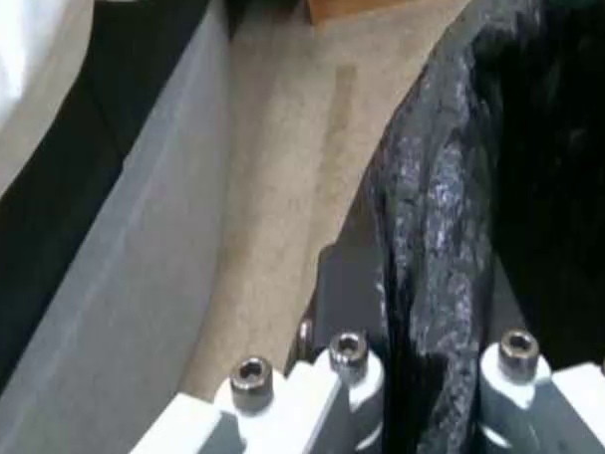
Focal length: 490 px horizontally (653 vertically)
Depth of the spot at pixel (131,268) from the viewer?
About 52.8 centimeters.
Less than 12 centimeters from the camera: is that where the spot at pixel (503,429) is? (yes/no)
Yes.
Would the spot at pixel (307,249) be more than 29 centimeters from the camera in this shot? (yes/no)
Yes.
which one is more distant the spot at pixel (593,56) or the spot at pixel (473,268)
The spot at pixel (593,56).
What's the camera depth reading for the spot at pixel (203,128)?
About 74.6 centimeters.
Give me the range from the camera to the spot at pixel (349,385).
About 8.9 centimeters.
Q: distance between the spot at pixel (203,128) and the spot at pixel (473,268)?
About 68.2 centimeters.
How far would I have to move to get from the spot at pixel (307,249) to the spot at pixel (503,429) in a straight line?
About 61.8 centimeters.
